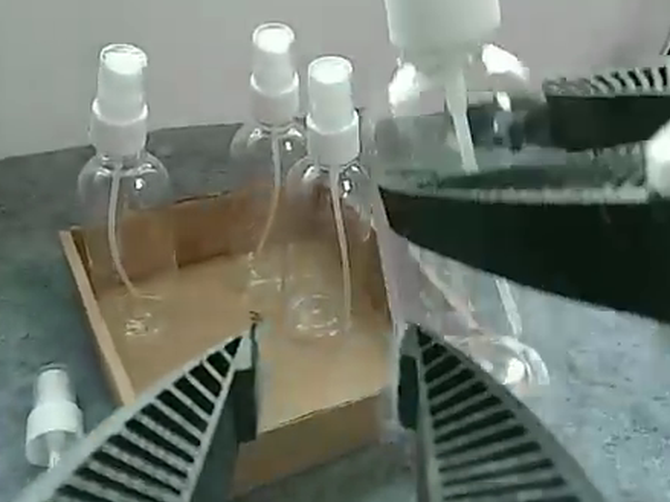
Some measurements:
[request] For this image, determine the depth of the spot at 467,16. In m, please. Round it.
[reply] 0.13
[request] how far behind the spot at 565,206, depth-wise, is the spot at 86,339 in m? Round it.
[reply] 0.22
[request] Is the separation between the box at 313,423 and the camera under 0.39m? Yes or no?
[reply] Yes
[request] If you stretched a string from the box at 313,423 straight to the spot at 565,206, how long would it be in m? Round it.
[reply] 0.18
